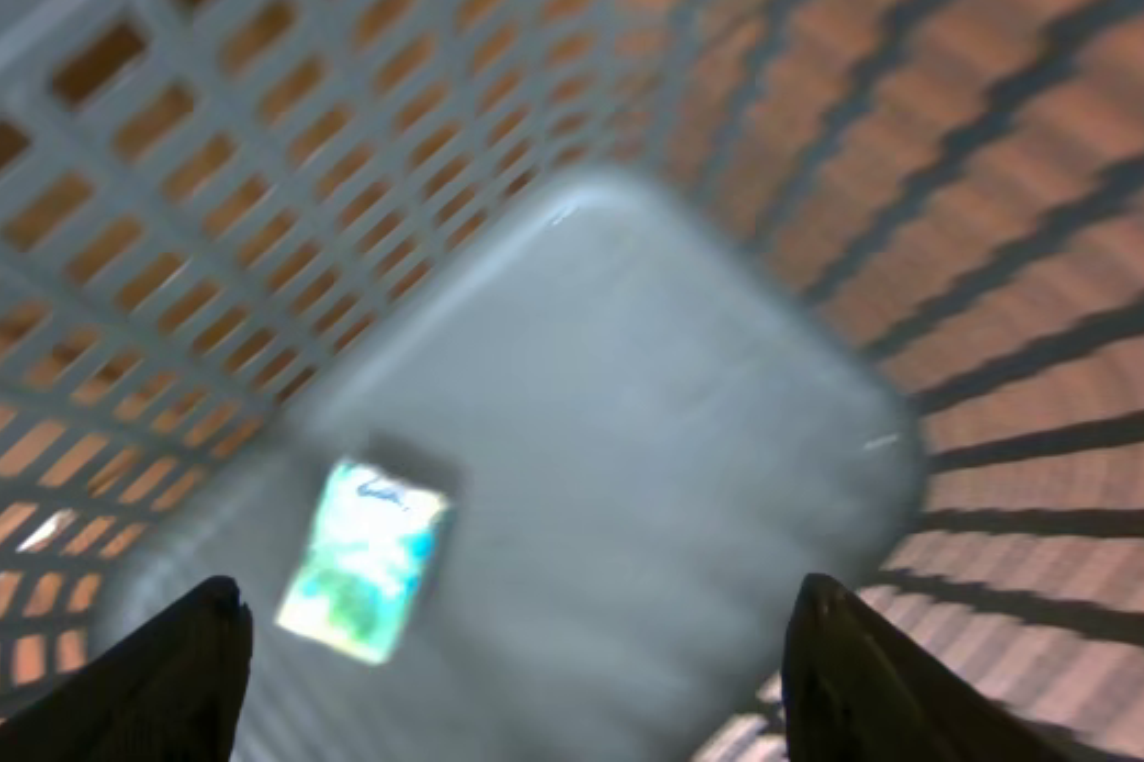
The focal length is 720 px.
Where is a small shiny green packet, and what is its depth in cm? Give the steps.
Location: (354, 585)
Edges: (331, 647), (393, 480)
Span in pixels = √((393 - 331)² + (647 - 480)²) = 178 px
Physical span ≈ 7.7 cm
Depth = focal length × physical span / span in pixels = 720 × 7.7 / 178 = 31.1 cm
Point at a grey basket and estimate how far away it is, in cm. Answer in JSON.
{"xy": [135, 178], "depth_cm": 19.4}
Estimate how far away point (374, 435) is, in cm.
34.6
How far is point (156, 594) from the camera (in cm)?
34.1
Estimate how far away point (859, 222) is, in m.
0.262
